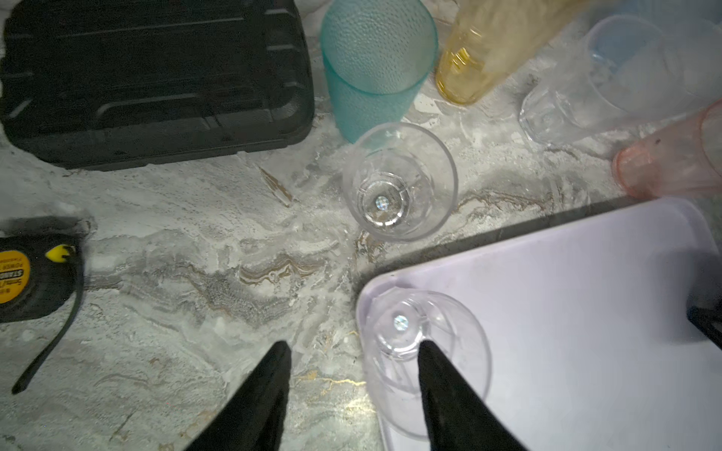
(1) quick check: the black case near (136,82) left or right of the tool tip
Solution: Left for the black case near (136,82).
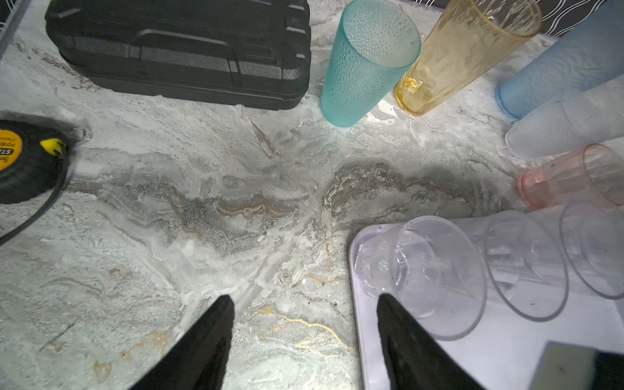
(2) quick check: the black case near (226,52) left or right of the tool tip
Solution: Left for the black case near (226,52).
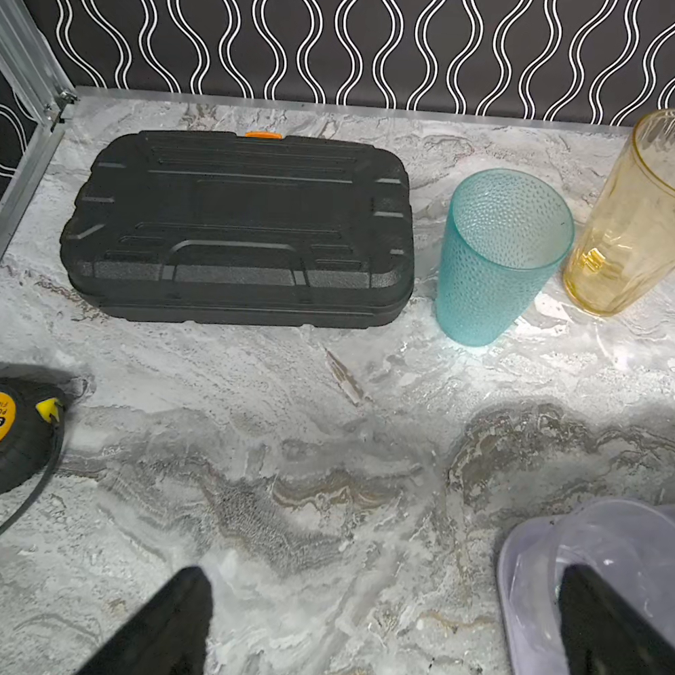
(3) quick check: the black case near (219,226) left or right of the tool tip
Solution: Left for the black case near (219,226).
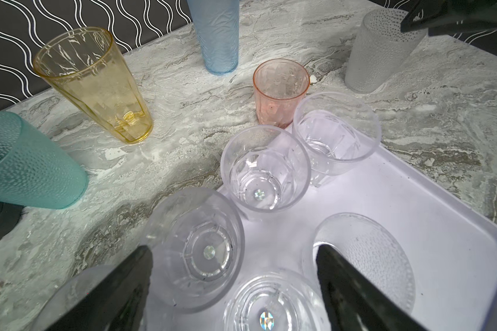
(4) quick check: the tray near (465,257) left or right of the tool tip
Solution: Right for the tray near (465,257).
